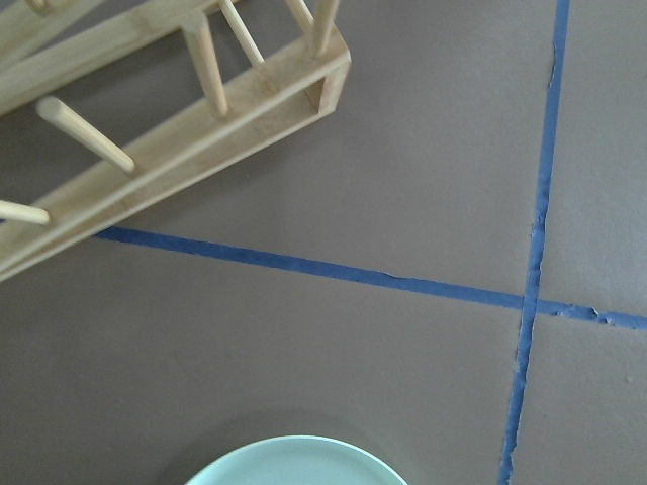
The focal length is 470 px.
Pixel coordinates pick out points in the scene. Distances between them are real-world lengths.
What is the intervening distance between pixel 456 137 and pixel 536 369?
169mm

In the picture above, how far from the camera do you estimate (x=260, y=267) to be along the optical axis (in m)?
0.314

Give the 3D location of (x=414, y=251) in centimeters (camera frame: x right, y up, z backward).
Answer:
(6.3, -0.5, -32.2)

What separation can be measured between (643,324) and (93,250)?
14.94 inches

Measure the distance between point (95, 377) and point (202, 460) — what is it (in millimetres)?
88

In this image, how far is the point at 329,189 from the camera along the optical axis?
0.321 metres

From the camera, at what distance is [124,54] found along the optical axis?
0.315m

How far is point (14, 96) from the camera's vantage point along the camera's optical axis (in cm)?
30.3

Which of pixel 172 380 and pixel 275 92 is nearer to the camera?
pixel 275 92

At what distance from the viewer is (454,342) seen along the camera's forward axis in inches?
12.53

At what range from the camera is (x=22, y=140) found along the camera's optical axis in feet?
1.018

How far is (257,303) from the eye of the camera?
312mm

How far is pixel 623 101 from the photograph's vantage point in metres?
0.344

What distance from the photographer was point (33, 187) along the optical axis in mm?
309

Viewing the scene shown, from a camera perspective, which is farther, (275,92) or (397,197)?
(397,197)

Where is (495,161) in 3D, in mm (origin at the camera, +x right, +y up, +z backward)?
(122, 59, -332)

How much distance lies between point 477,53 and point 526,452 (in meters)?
0.280

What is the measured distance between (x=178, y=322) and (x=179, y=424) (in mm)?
66

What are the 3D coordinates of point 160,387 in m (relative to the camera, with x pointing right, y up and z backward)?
(-0.106, -0.093, -0.306)

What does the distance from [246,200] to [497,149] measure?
0.593 ft
